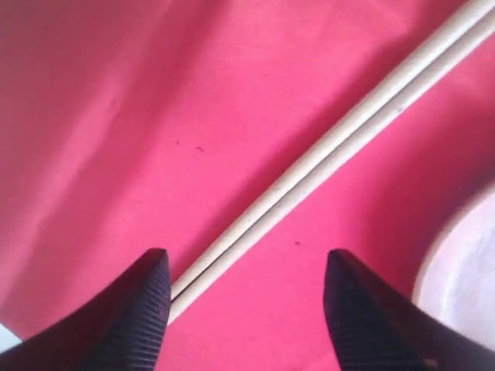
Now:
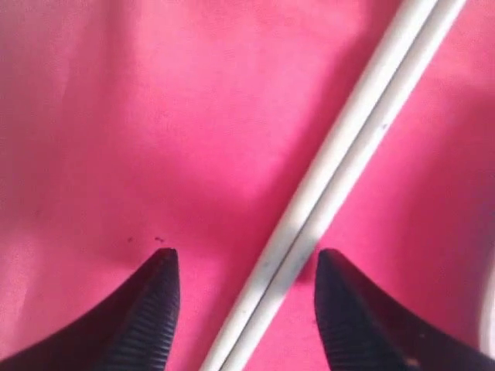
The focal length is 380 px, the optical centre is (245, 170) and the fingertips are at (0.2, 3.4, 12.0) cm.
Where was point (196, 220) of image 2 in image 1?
[235, 142]
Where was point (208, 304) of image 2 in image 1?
[224, 205]
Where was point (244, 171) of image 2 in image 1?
[283, 114]
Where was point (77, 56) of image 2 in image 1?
out of view
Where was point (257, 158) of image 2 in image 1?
[295, 108]
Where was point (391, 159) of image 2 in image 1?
[396, 136]
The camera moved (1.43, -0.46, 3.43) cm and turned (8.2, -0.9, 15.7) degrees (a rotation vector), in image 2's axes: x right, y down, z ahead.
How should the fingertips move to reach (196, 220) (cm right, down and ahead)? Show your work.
Same point in image 1: (235, 142)
Lens distortion: small
Corrected for the turn = (235, 142) rotated by (-8.2, 0.9, -15.7) degrees = (241, 199)
Shift in x = 241 - 196 = 45 px
Pixels from centre = 241 - 245 = -4 px
Depth = (focal length * move right - pixels from centre * move ahead) / shift = (380 * 1.43 - (-4) * 3.43) / 45 = (543.4 - (-13.72)) / 45 = 557.12 / 45 = 12.4 cm
Right of the camera = (x - centre x) * depth / focal length = (196 - 245) * 12.4 / 380 = -1.6 cm
Down from the camera = (y - centre y) * depth / focal length = (220 - 170) * 12.4 / 380 = 1.6 cm
From the fingertips = (right, down, depth) - fingertips = (-1.6, 1.6, 12.4) - (0.2, 3.4, 12.0) = (-1.8, -1.8, 0.4) cm
Between the fingers? maybe
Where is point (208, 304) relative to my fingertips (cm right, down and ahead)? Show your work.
Same point in image 1: (224, 205)
Lens distortion: small
Corrected for the turn = (224, 205) rotated by (-8.2, 0.9, -15.7) degrees = (248, 264)
Shift in x = 248 - 208 = 40 px
Pixels from centre = 248 - 245 = 3 px
Depth = (focal length * move right - pixels from centre * move ahead) / shift = (380 * 1.43 - 3 * 3.43) / 40 = (543.4 - 10.29) / 40 = 533.11 / 40 = 13.3 cm
Right of the camera = (x - centre x) * depth / focal length = (208 - 245) * 13.3 / 380 = -1.3 cm
Down from the camera = (y - centre y) * depth / focal length = (304 - 170) * 13.3 / 380 = 4.7 cm
From the fingertips = (right, down, depth) - fingertips = (-1.3, 4.7, 13.3) - (0.2, 3.4, 12.0) = (-1.5, 1.3, 1.3) cm
Between the fingers? maybe
